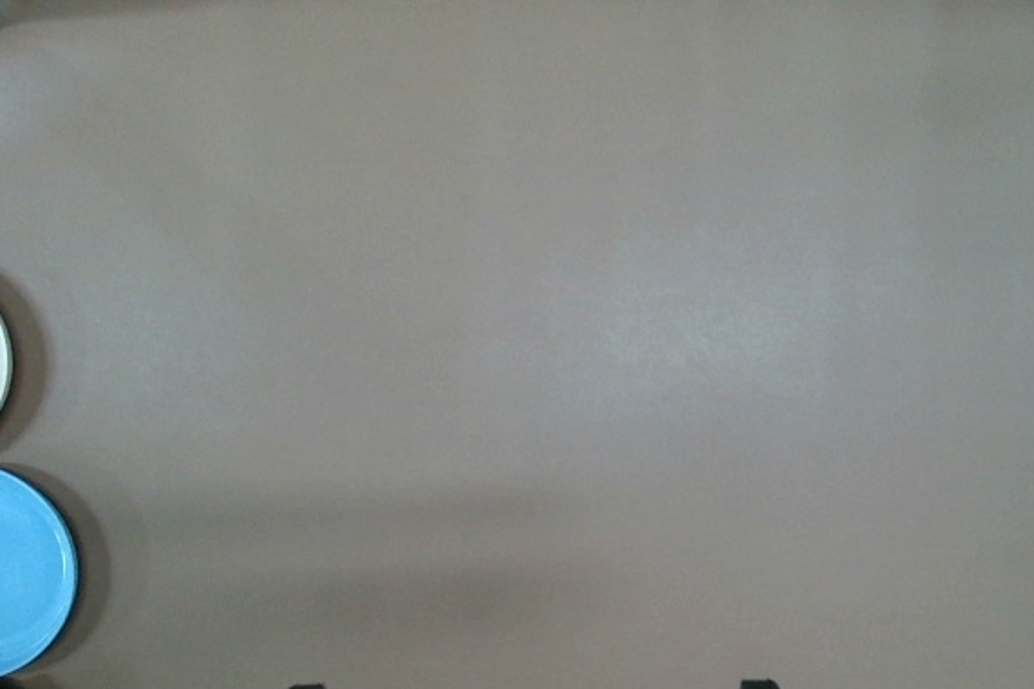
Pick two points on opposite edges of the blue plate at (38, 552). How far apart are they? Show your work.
Real size ≈ 15.0 cm
Edges: (38, 492), (38, 655)
Size in the image = 655 - 492 = 163 px
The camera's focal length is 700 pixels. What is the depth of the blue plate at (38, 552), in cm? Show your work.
Depth = focal length * real size / size in the image = 700 * 15.0 / 163 = 64.4 cm
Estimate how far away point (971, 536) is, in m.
0.642
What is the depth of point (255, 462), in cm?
64.6
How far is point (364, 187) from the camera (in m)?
0.627
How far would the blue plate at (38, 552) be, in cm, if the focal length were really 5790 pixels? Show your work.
Depth = focal length * real size / size in the image = 5790 * 15.0 / 163 = 532.8 cm
